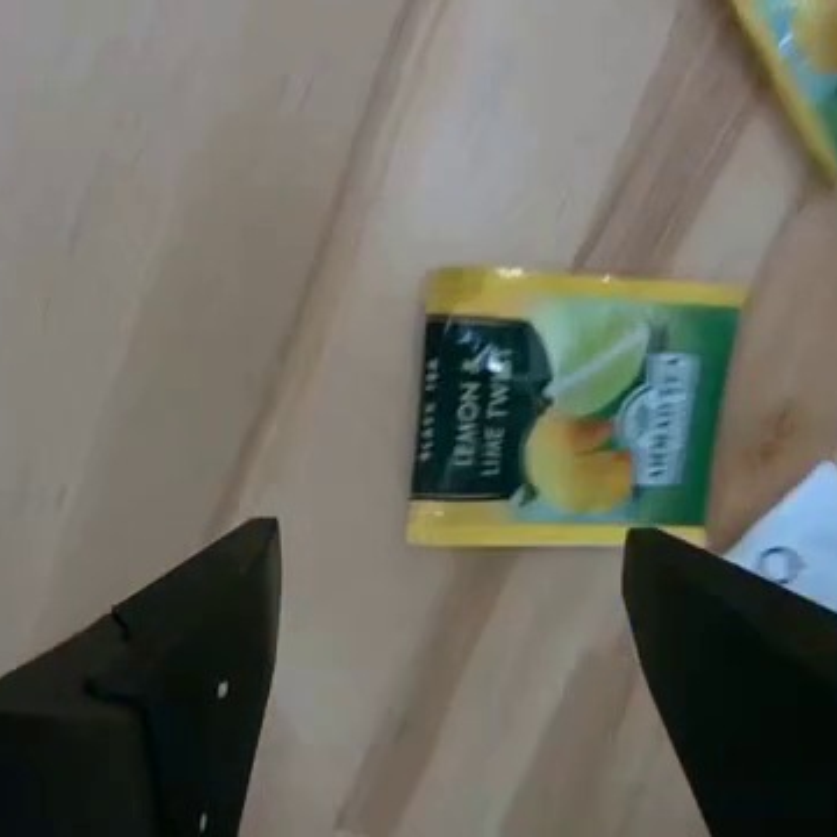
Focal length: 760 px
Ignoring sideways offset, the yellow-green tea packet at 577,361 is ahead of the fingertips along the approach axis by 0.080 metres.
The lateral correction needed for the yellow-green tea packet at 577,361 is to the right.
